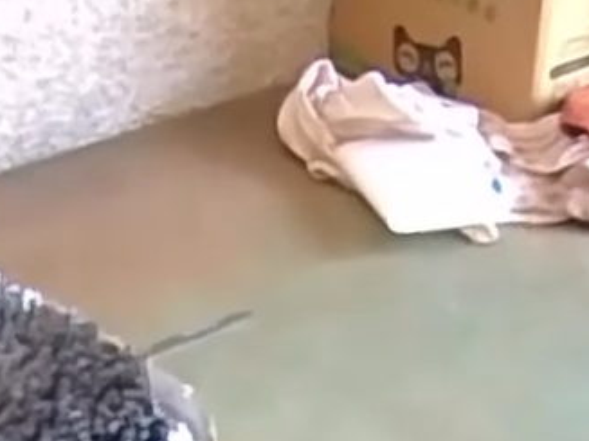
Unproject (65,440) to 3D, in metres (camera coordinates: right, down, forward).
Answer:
(-0.118, 0.113, 0.666)

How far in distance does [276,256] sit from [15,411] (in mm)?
430

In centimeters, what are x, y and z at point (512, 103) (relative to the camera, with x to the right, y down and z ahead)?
(22.4, -12.1, 132.1)

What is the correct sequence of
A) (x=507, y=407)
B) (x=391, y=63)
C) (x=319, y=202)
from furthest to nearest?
(x=391, y=63)
(x=319, y=202)
(x=507, y=407)

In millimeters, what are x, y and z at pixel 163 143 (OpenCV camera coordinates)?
(-132, -78, 1316)

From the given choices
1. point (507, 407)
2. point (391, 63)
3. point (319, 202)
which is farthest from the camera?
point (391, 63)

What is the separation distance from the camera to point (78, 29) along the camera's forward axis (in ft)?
4.149

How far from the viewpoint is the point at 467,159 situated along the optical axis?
120.8cm

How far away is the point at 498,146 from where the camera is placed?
1288 mm

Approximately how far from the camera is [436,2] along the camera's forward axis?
1.360 meters

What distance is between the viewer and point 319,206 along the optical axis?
1.177 metres

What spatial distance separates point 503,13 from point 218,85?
32.5 centimetres

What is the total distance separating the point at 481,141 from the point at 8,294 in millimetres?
587

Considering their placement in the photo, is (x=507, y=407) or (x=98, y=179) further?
(x=98, y=179)

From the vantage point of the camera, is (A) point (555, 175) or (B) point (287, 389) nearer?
(B) point (287, 389)

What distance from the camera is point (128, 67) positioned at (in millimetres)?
1323

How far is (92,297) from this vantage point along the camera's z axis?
1041 millimetres

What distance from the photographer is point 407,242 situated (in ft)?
3.681

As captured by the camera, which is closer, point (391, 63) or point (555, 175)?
point (555, 175)

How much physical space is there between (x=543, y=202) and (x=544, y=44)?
7.63 inches

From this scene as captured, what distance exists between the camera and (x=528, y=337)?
94.5 cm

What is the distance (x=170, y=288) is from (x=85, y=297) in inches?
2.68

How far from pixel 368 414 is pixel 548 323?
0.572 feet
